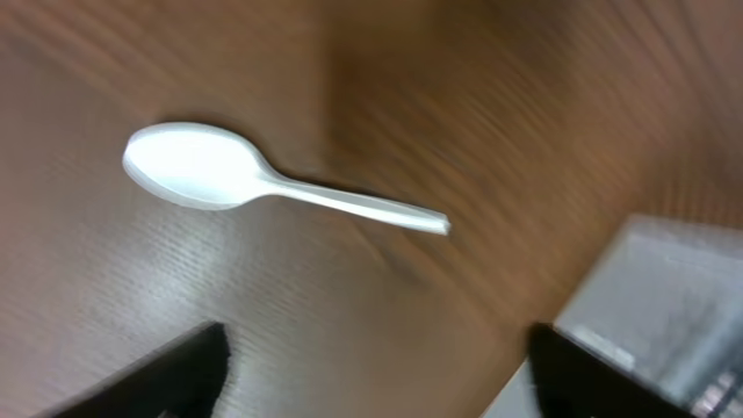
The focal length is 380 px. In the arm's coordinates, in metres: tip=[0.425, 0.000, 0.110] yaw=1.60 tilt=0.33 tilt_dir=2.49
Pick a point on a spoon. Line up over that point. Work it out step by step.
Spoon: pixel (192, 161)
Going straight down, the gripper lands at: (325, 226)
Offset right in the image ~ -0.065 m
Offset up in the image ~ 0.037 m
Image right, in the arm's axes = (cos(yaw), sin(yaw)) = (cos(1.60), sin(1.60)) = (-0.029, 1.000)
Image up, in the arm's axes = (-sin(yaw), cos(yaw)) = (-1.000, -0.029)
Move = offset right * image right + offset up * image up = -0.065 * (-0.029, 1.000) + 0.037 * (-1.000, -0.029) = (-0.035, -0.066) m
Target = tip + move = (0.425, 0.000) + (-0.035, -0.066) = (0.390, -0.066) m
Length of the move = sqrt((-0.035)**2 + (-0.066)**2) = 0.075 m
Already lined up (within 0.02 m)? 0.075 >= 0.02, so no
